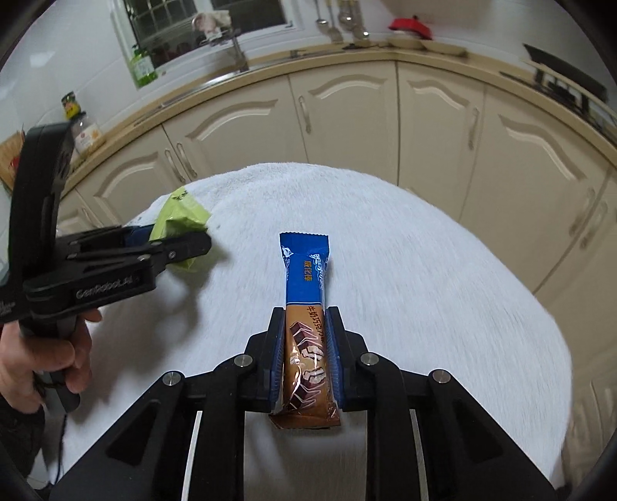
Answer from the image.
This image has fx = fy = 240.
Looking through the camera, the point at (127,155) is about 0.582 meters away.
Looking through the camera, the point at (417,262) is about 0.149 meters away.
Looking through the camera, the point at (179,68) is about 0.798 meters away.
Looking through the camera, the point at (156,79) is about 0.789 meters away.
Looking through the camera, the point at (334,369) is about 0.079 meters away.
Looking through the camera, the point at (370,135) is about 0.830 meters away.
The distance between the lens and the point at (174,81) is 0.835 meters.
